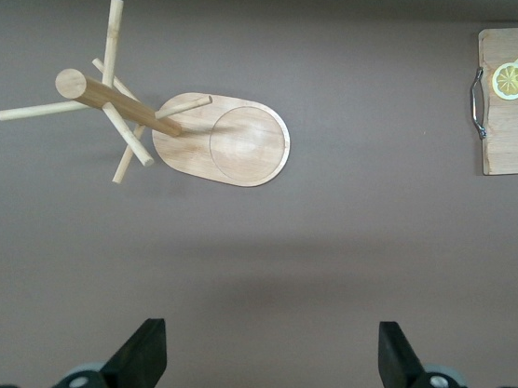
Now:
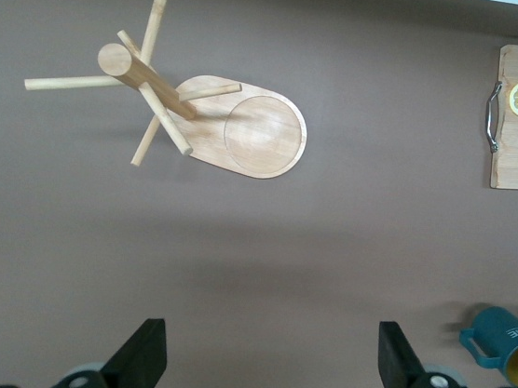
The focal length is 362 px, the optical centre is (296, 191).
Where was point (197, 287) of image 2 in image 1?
[198, 299]
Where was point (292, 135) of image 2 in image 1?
[275, 141]
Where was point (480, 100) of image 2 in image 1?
[462, 88]
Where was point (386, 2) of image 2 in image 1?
[356, 2]
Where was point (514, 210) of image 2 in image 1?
[512, 196]
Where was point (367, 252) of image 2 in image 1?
[363, 251]
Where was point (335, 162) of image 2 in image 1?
[321, 164]
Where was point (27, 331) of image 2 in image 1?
[41, 352]
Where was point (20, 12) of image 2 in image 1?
[14, 54]
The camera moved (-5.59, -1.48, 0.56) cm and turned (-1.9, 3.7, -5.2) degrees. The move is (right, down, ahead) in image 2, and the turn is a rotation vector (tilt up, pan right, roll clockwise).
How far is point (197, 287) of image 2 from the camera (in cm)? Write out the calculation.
In image 1: (198, 299)
Lens distortion: small
Corrected for the turn = (198, 299) rotated by (1.9, -3.7, 5.2) degrees = (164, 278)
Shift in x = 164 − 197 = -33 px
Pixels from centre = 164 − 296 = -132 px
Depth = (focal length × move right − pixels from centre × move ahead) ÷ shift = (362 × (-5.59) − (-132) × 0.56) ÷ (-33) = (-2023.58 − (-73.92)) ÷ (-33) = -1949.66 ÷ (-33) = 59.1 cm
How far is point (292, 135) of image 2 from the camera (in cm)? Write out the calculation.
In image 1: (275, 141)
Lens distortion: small
Corrected for the turn = (275, 141) rotated by (1.9, -3.7, 5.2) degrees = (257, 126)
Shift in x = 257 − 292 = -35 px
Pixels from centre = 257 − 296 = -39 px
Depth = (focal length × move right − pixels from centre × move ahead) ÷ shift = (362 × (-5.59) − (-39) × 0.56) ÷ (-35) = (-2023.58 − (-21.84)) ÷ (-35) = -2001.74 ÷ (-35) = 57.2 cm
